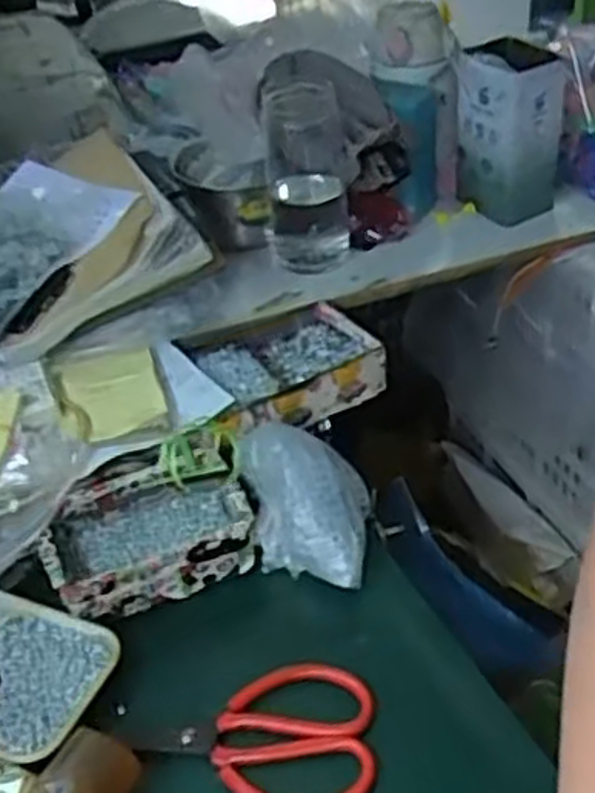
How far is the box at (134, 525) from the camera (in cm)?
72.9
